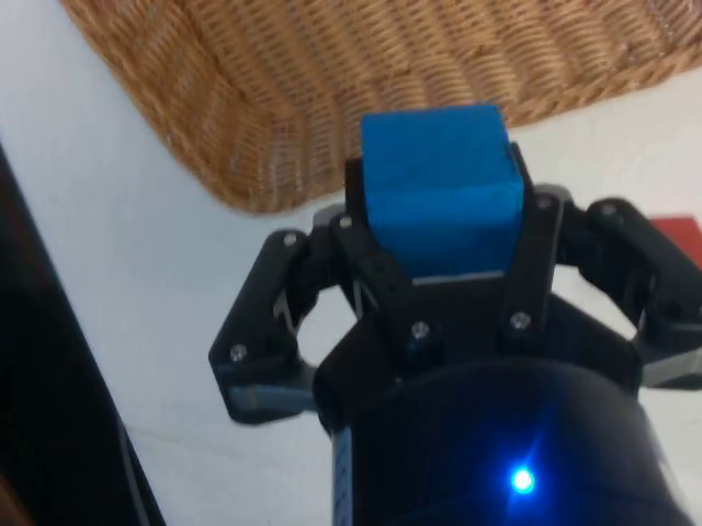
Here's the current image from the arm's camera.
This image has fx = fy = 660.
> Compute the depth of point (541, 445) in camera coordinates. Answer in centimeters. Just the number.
10.6
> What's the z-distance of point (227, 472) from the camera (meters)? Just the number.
0.710
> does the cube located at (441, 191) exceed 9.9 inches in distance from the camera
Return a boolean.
False
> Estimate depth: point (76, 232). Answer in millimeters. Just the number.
499
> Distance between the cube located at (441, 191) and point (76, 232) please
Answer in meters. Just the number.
0.395
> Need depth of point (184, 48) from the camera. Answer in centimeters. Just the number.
37.0
